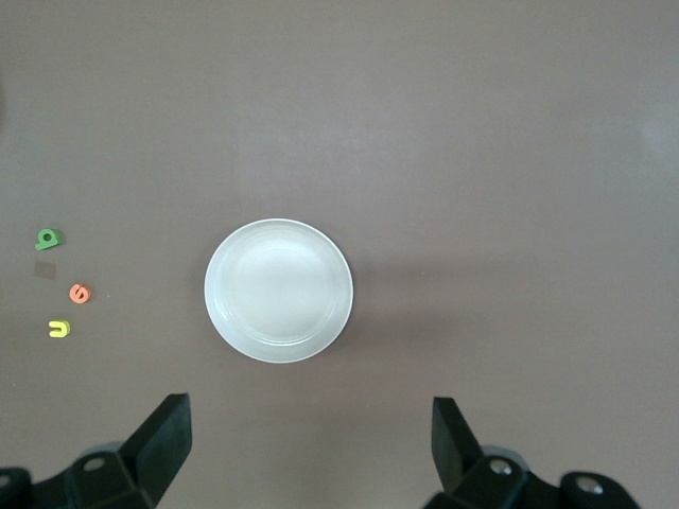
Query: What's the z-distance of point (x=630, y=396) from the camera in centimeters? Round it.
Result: 59 centimetres
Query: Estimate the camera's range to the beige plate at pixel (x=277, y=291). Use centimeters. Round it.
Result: 57 centimetres
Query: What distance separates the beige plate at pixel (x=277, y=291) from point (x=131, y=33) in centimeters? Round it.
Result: 39 centimetres
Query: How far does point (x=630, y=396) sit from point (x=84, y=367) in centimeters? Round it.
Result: 80 centimetres
